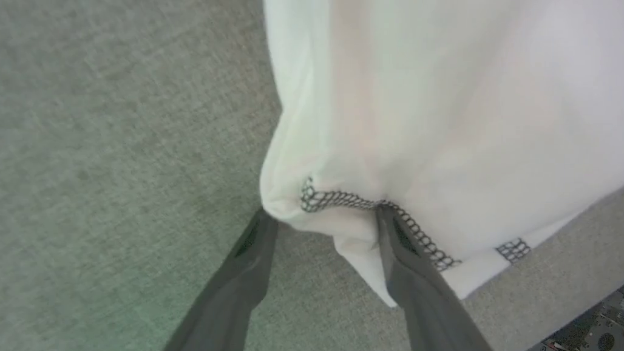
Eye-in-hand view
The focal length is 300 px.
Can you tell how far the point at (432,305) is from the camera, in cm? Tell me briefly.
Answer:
Maybe 6.6 centimetres.
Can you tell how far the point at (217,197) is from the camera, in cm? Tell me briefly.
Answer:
Maybe 8.7 centimetres.
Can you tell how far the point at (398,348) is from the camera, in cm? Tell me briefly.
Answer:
Maybe 10.8 centimetres.
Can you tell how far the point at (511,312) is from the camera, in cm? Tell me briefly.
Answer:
Maybe 11.6 centimetres.
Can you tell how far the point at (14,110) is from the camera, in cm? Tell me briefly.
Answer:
Maybe 7.8 centimetres.
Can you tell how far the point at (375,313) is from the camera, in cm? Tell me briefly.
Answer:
Maybe 10.4 centimetres.
